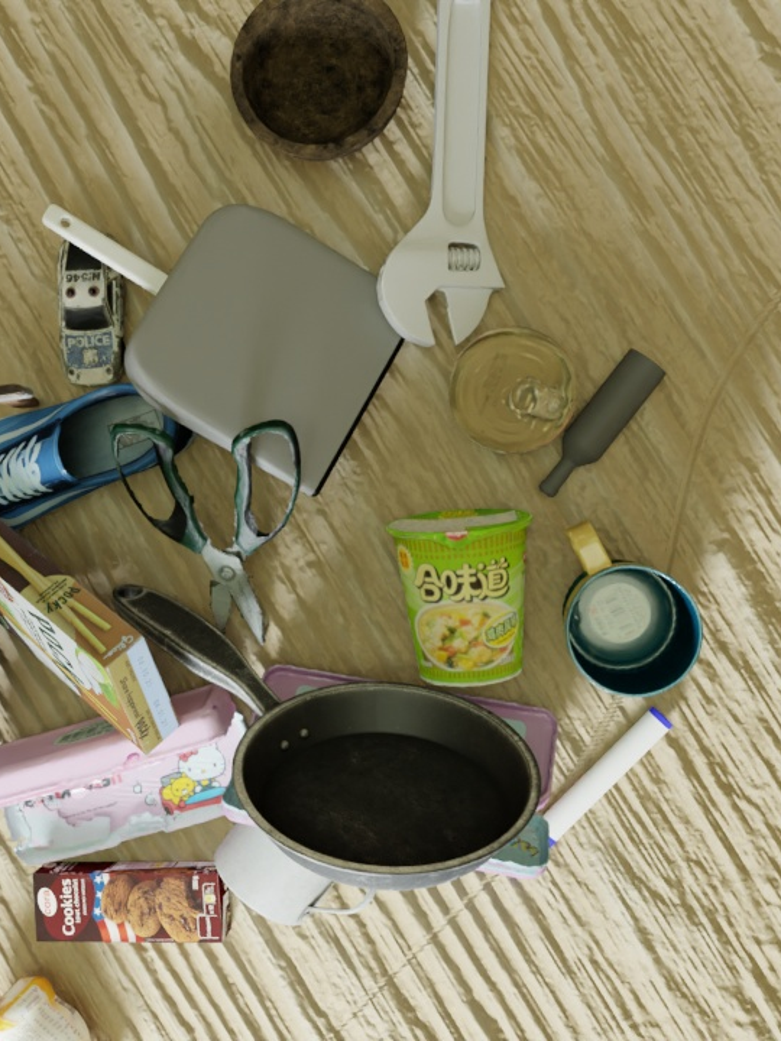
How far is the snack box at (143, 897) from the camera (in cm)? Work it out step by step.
Edges: (33, 903), (230, 903)
True size ≈ 14.6 cm
Size in the image = 230 - 33 = 197 px
Focal length ≈ 1330 px
Distance from the camera = focal length · true size / size in the image = 1330 · 14.6 / 197 = 98.6 cm
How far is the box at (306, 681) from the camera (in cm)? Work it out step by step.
Edges: (221, 805), (545, 864)
True size ≈ 22.3 cm
Size in the image = √((545 - 221)² + (864 - 805)²) = 329 px
Distance from the camera = focal length · true size / size in the image = 1330 · 22.3 / 329 = 90.1 cm
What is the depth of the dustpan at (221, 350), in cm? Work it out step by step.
Edges: (41, 216), (370, 400)
True size ≈ 26.0 cm
Size in the image = √((370 - 41)² + (400 - 216)²) = 377 px
Distance from the camera = focal length · true size / size in the image = 1330 · 26.0 / 377 = 91.7 cm
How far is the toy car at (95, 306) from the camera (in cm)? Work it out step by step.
Edges: (86, 252), (86, 387)
True size ≈ 9.9 cm
Size in the image = 387 - 252 = 135 px
Distance from the camera = focal length · true size / size in the image = 1330 · 9.9 / 135 = 97.5 cm
